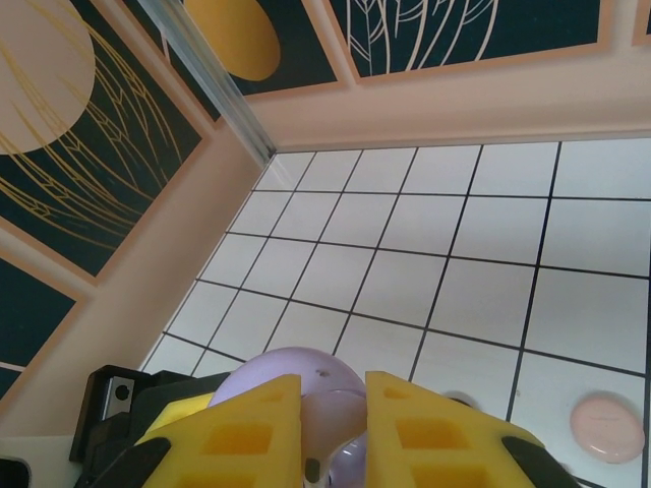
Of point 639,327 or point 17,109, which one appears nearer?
point 639,327

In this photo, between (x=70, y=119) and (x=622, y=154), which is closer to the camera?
(x=622, y=154)

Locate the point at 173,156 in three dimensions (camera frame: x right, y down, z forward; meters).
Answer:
(-0.266, -0.162, 0.701)

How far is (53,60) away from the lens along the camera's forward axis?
540mm

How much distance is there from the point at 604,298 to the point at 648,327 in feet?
0.139

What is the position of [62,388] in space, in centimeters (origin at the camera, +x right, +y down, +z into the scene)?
(-38.3, 20.5, 58.0)

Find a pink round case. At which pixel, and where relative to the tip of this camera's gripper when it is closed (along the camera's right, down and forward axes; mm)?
(606, 425), offset (224, 108, 227)

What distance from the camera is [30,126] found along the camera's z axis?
0.525 meters

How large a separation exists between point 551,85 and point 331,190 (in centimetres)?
34.1

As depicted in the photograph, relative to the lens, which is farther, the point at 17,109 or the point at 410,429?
the point at 17,109

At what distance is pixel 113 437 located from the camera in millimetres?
136

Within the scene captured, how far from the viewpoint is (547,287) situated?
0.425 metres

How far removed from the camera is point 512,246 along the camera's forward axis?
0.470m

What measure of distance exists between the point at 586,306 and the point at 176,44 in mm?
705

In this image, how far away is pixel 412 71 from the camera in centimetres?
57.5

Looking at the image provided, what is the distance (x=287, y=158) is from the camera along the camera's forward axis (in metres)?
0.783

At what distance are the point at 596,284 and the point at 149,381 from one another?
1.389ft

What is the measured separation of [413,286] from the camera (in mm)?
495
